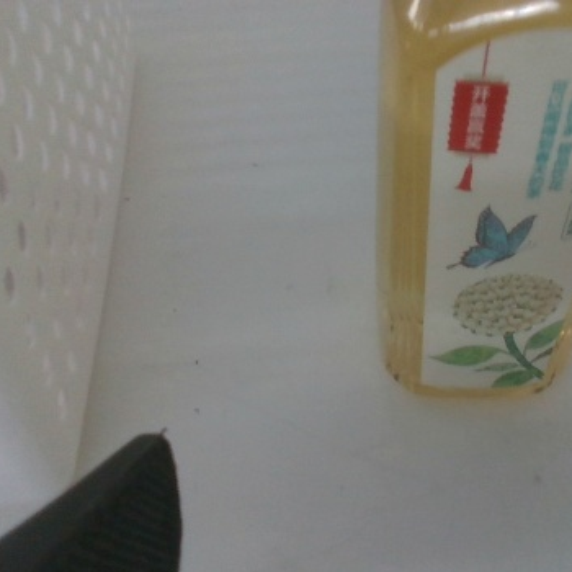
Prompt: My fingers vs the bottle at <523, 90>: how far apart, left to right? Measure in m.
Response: 0.024 m right.

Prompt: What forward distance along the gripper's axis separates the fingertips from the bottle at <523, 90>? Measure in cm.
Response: 4.5 cm.

